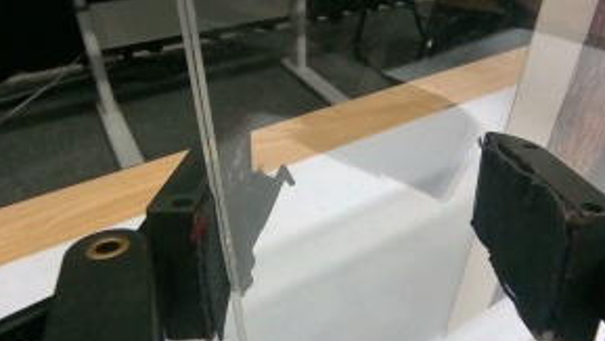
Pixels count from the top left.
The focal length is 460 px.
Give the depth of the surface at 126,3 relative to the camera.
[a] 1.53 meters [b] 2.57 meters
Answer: [a] 1.53 meters
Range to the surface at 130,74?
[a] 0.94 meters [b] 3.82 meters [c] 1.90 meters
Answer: [c] 1.90 meters
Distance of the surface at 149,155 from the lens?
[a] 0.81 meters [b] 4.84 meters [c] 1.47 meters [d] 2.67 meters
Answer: [c] 1.47 meters
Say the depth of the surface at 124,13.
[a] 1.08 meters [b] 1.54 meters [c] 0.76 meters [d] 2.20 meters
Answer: [b] 1.54 meters
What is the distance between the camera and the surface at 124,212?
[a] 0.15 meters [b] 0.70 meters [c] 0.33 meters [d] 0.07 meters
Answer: [c] 0.33 meters
